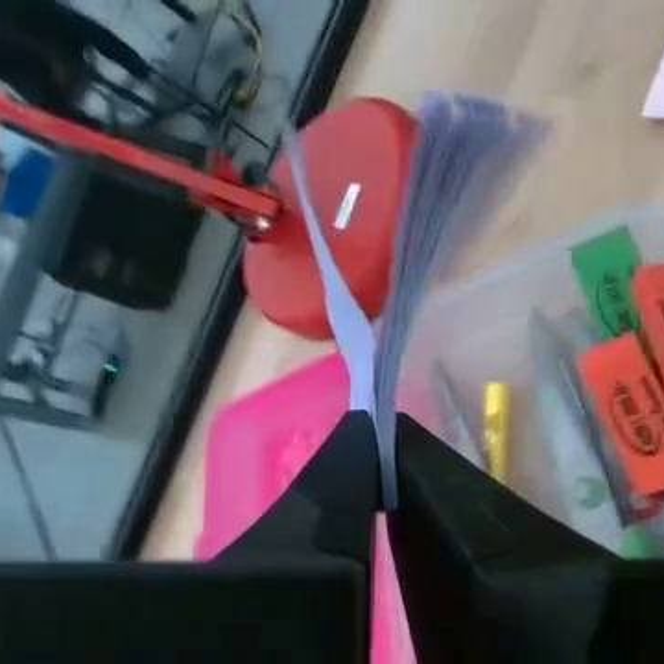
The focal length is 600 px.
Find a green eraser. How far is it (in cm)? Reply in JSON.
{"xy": [605, 259], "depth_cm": 20.6}
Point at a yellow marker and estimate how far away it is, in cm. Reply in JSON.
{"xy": [495, 388], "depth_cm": 24.4}
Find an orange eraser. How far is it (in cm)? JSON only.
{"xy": [642, 425], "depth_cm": 18.8}
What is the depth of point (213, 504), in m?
0.337
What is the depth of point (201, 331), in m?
0.428
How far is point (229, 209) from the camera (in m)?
0.323
